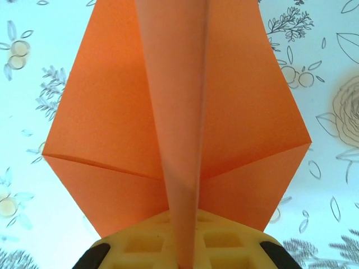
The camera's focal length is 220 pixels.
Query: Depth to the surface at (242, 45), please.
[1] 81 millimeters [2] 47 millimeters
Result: 1
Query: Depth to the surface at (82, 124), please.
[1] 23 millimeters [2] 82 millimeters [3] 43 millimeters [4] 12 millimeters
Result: 2
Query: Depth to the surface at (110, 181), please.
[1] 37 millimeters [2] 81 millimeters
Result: 2
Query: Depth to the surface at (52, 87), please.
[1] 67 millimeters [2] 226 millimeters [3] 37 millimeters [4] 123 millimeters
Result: 4
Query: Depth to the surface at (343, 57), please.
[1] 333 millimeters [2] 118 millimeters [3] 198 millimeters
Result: 2
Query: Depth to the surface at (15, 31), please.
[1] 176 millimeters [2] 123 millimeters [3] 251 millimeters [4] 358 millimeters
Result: 2
